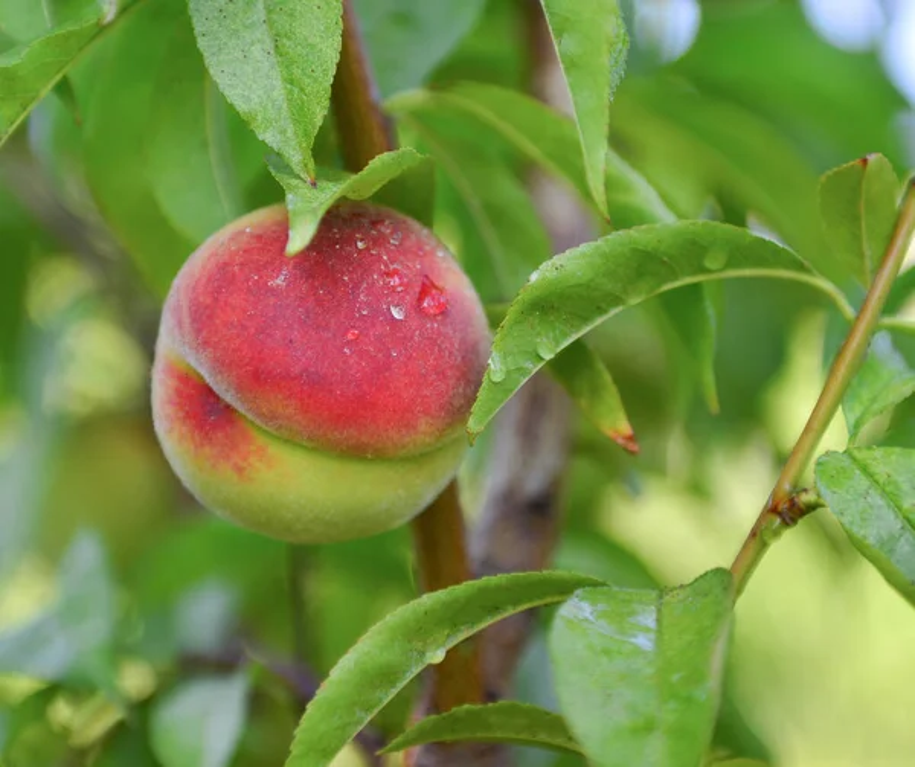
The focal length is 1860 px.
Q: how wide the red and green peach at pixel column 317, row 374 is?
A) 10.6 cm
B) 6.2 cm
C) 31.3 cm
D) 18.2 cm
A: B)
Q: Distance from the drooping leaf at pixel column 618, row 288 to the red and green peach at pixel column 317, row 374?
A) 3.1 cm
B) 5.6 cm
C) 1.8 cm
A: B)
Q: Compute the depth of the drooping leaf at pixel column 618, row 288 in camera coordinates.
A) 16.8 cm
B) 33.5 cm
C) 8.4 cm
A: B)
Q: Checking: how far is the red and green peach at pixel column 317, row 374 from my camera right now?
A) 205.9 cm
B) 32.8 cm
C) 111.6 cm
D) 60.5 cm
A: B)
